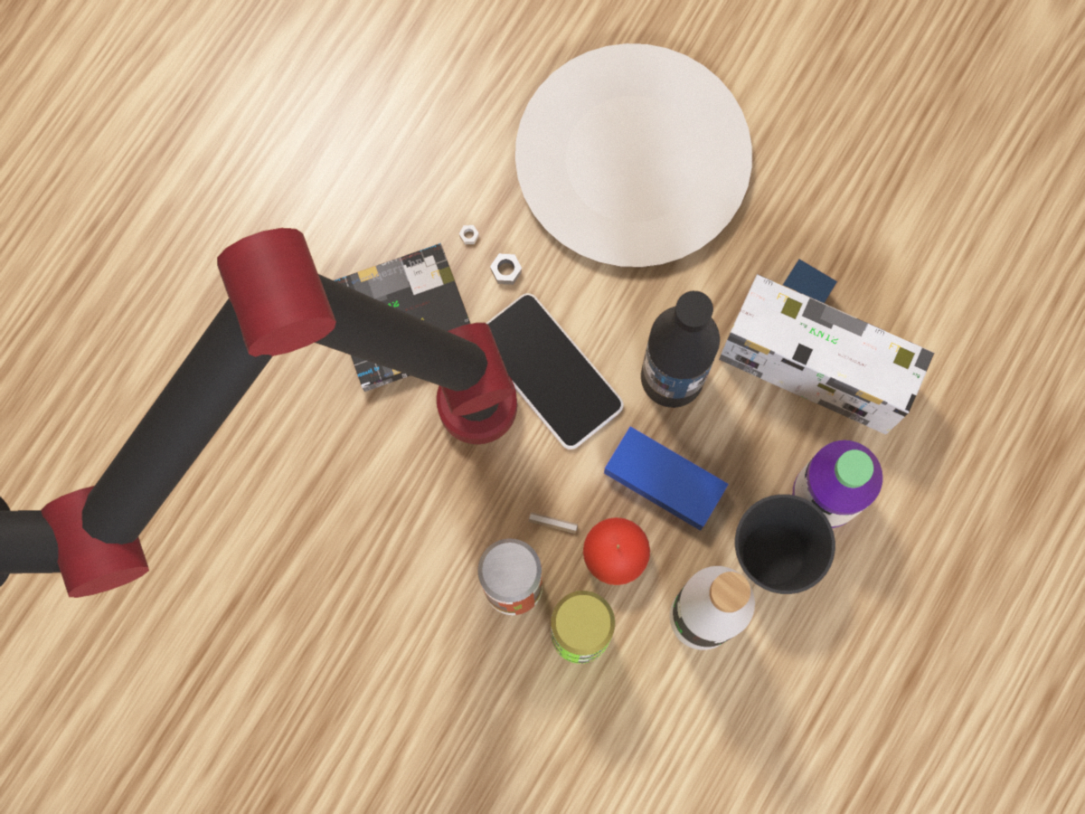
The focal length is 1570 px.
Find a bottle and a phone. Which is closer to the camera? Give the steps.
Bottle: at (680, 351), depth ≈ 130.6 cm
Phone: at (552, 373), depth ≈ 146.5 cm
Depths: 130.6 < 146.5
Answer: bottle
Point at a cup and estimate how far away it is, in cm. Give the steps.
Location: (785, 544)
Opposite edges: (735, 544), (834, 544)
Size in the image = 834 - 735 = 99 px
Real size ≈ 9.1 cm
Depth = focal length × real size / size in the image = 1570 × 9.1 / 99 = 144.3 cm
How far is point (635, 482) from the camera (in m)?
1.423
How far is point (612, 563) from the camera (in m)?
1.382
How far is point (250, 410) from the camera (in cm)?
146.8
